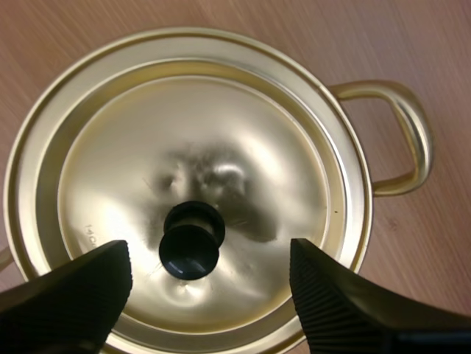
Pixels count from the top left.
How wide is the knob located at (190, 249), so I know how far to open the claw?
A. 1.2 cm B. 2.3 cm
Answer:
B.
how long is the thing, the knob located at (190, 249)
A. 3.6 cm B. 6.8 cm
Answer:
A.
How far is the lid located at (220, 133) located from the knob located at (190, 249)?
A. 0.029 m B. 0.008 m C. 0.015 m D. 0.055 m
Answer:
D.
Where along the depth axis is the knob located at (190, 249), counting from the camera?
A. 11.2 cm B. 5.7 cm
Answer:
A.
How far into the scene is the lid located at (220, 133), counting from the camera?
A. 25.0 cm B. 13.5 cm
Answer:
B.
